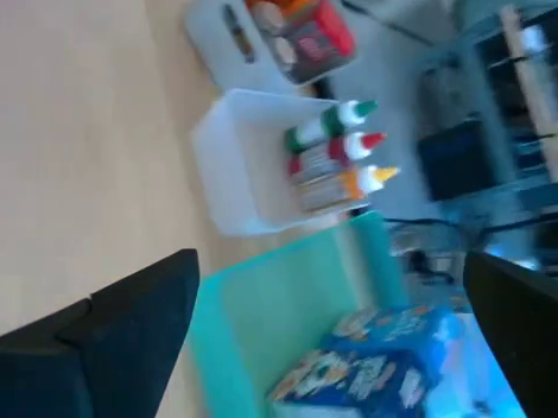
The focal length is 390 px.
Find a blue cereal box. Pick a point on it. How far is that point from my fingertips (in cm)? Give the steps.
Where the fingertips would meet: at (337, 267), depth ≈ 10.9 cm
Blue cereal box: at (342, 384), depth ≈ 32.3 cm
Forward = object depth − fingertip depth = 32.3 − 10.9 = 21.4 cm
Right of the fingertips ≈ 2.5 cm
Down from the fingertips ≈ 13.5 cm
Total distance = √(forward² + right² + down²) = √(21.4² + 2.5² + 13.5²) = 25.4 cm
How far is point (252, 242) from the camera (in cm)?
39.0
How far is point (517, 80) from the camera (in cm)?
267.6
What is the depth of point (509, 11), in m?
2.561
